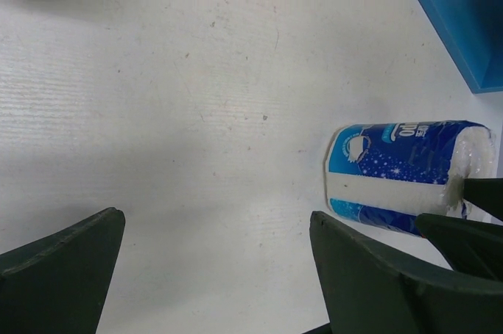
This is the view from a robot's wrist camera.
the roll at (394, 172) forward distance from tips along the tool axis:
0.092 meters
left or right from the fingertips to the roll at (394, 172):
Right
